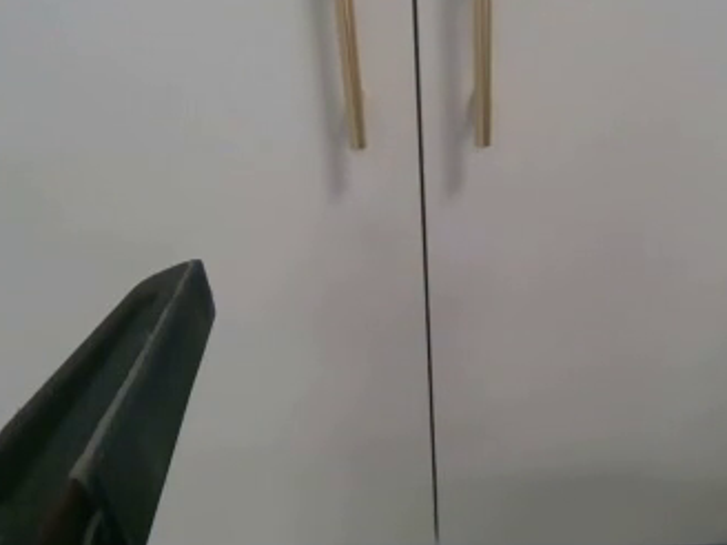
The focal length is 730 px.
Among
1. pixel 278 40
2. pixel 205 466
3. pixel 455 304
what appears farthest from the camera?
pixel 205 466

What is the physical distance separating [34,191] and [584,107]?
1.232 feet

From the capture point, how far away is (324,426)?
0.625m

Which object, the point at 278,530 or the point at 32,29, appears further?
the point at 278,530

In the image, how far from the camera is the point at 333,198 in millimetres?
510

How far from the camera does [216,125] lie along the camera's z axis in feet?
1.600

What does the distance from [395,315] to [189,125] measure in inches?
7.91

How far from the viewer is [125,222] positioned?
20.87 inches

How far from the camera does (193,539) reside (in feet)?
2.334

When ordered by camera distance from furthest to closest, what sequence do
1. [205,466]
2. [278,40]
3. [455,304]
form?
[205,466] > [455,304] > [278,40]

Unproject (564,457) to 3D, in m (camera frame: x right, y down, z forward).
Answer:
(0.181, 0.167, 0.630)

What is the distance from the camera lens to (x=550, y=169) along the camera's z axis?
0.488 m

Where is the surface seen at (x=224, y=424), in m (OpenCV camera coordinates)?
(-0.117, 0.131, 0.628)

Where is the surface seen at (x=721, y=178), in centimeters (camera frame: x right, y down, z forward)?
(24.7, -6.5, 48.2)

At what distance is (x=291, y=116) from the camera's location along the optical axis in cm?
48.1

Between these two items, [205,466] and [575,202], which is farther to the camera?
[205,466]

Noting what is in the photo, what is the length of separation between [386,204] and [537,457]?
282 millimetres

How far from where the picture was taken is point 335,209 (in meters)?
0.514

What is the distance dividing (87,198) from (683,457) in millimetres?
535

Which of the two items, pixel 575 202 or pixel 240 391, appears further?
pixel 240 391

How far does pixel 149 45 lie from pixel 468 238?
242mm

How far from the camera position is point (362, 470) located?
652 mm

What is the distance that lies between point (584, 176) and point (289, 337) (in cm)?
25.5
